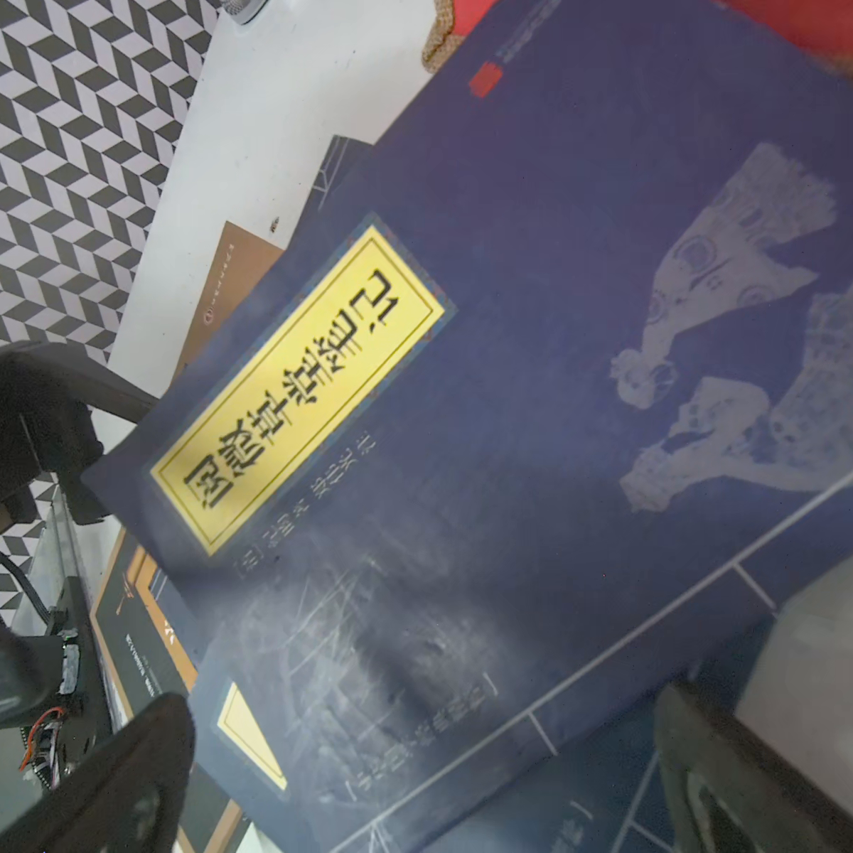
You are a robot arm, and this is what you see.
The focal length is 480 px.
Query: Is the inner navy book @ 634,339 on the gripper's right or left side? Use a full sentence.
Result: With respect to the fingers, the inner navy book @ 634,339 is located on the right.
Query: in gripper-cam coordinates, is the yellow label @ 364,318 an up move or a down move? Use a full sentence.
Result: Judging by the wrist camera, the tool tip reaches alignment with the yellow label @ 364,318 by moving up.
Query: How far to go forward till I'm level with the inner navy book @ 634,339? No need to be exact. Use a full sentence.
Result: The approach depth from the fingertips to the inner navy book @ 634,339 is about 32 mm.
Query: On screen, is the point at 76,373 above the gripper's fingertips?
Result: Yes.
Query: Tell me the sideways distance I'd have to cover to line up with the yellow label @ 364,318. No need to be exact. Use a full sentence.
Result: The left-right offset of the yellow label @ 364,318 with respect to the end effector is 5 mm left.
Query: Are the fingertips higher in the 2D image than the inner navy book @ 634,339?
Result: No.
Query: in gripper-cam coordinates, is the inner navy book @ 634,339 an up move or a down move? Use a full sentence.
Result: Pointing the TCP at the inner navy book @ 634,339 means moving it in the image up.
